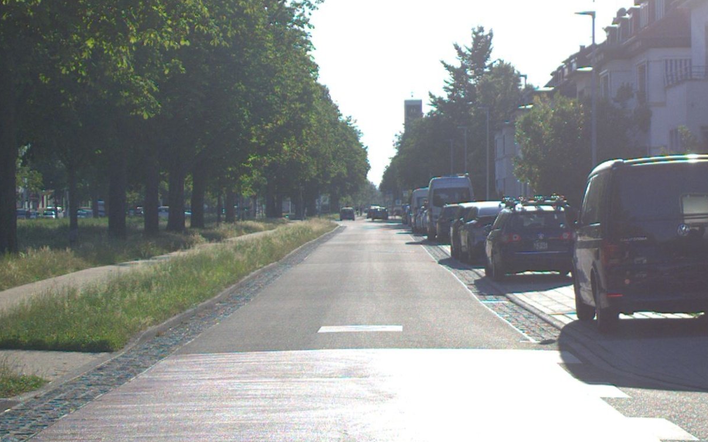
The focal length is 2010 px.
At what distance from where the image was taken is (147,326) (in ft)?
75.6

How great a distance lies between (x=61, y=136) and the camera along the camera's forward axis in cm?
4822

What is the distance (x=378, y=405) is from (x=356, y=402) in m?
0.29

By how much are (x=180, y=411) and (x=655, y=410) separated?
134 inches

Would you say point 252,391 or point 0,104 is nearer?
point 252,391

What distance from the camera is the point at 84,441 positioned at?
12030 mm

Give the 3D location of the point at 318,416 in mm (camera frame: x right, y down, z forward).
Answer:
(-235, 1299, 13408)

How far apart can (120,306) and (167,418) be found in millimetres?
13318

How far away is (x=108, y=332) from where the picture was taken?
21.7 meters

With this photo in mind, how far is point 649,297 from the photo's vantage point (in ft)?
72.4

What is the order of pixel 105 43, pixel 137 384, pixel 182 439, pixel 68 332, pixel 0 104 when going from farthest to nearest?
1. pixel 0 104
2. pixel 105 43
3. pixel 68 332
4. pixel 137 384
5. pixel 182 439

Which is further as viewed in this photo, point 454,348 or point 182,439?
point 454,348

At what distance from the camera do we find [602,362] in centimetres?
1880

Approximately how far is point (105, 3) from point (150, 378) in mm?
18766

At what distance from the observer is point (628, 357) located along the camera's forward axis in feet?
63.9

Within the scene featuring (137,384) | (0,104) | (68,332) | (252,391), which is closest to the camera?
(252,391)

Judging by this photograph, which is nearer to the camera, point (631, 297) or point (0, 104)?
point (631, 297)

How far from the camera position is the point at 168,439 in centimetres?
1202

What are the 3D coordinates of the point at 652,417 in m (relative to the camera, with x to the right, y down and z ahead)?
(2.08, 1.36, 13.95)

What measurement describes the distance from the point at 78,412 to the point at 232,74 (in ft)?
183

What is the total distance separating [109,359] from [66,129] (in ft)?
99.2

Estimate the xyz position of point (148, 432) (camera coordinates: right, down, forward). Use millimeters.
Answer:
(-1279, 1306, 12514)

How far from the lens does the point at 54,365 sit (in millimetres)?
18643
